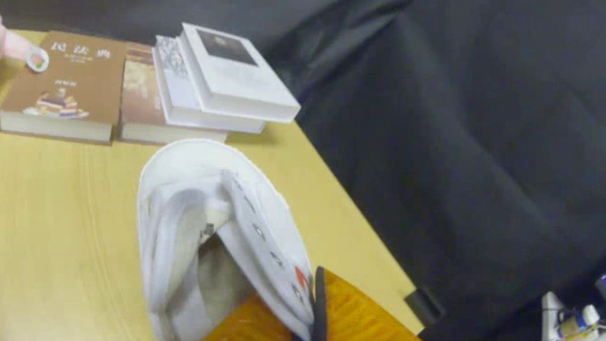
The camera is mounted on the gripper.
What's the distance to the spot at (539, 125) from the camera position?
Close to 27.1 inches.

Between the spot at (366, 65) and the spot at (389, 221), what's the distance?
It comes to 26.0 inches.

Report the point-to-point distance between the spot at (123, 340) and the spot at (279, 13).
Approximately 36.3 inches.

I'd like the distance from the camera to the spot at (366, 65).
The depth is 42.4 inches.

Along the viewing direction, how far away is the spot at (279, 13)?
Roughly 31.4 inches from the viewpoint.

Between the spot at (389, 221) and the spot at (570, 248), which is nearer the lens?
Closer: the spot at (570, 248)

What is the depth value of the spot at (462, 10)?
The spot at (462, 10) sits about 32.4 inches away.

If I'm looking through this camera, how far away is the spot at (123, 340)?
Estimated at 8.5 inches.

